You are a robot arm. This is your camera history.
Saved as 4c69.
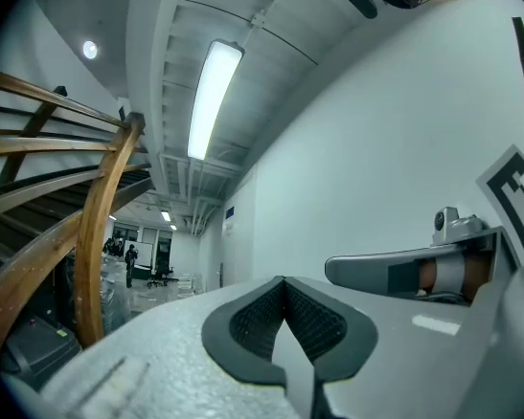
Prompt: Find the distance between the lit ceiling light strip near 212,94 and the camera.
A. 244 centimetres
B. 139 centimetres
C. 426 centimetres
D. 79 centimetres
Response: D

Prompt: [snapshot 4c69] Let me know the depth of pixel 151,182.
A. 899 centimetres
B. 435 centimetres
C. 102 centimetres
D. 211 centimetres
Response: D

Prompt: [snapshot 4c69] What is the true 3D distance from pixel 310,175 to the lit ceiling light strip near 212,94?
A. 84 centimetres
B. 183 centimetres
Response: A

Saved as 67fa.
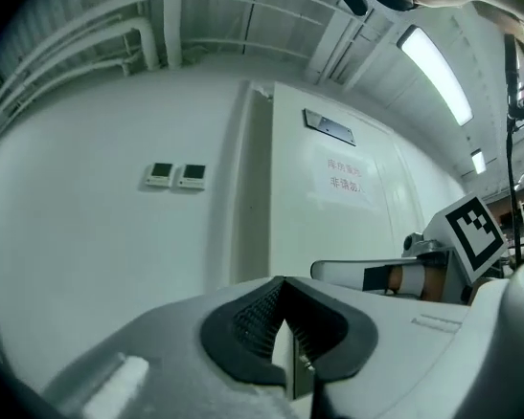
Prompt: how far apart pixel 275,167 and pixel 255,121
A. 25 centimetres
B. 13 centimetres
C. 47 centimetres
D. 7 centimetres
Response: A

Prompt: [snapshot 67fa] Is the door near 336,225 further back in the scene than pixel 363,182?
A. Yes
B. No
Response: B

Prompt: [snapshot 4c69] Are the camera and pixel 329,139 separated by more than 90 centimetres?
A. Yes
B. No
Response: B

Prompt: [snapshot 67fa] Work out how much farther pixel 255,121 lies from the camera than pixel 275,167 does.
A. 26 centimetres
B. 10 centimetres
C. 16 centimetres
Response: B

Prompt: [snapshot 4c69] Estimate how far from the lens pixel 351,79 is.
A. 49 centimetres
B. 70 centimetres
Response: A

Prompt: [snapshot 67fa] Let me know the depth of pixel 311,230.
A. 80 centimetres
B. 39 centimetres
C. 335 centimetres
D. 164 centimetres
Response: B

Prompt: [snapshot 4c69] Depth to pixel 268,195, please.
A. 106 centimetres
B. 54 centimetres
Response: A

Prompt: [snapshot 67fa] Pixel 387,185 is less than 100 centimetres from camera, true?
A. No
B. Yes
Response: B

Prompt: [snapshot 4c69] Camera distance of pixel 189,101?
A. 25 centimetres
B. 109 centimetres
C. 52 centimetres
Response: B

